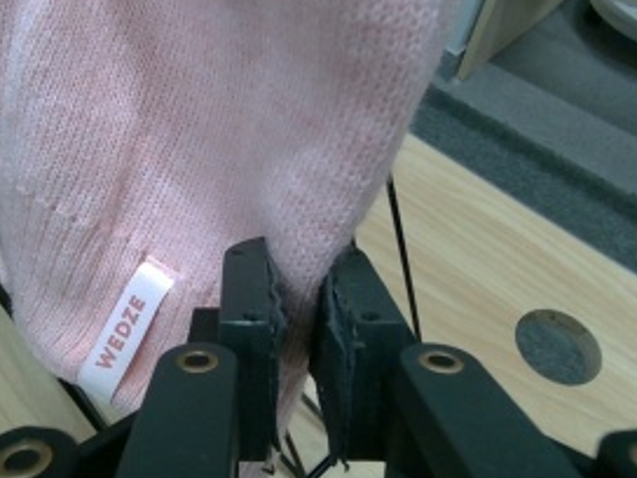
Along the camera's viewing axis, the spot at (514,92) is 144.5 centimeters out.
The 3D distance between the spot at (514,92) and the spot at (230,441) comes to 154.3 centimeters.
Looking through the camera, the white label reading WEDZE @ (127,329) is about 14.1 centimeters away.
